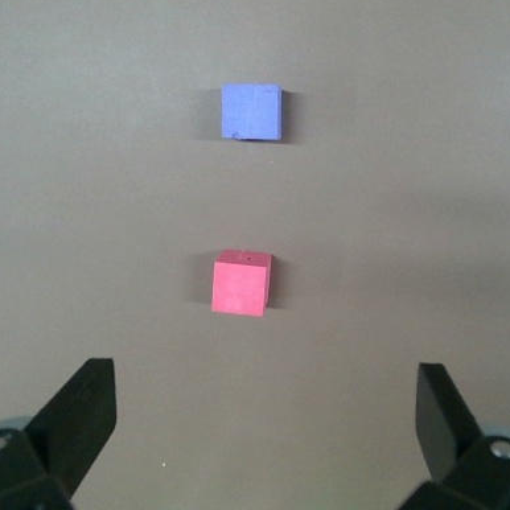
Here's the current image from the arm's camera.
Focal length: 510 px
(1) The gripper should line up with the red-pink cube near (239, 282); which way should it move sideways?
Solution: Left
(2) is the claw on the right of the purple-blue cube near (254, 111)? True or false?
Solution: True
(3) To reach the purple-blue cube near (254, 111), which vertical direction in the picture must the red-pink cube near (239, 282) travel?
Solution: Up
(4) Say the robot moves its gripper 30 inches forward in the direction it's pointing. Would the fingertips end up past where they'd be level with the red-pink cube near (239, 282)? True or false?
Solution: True
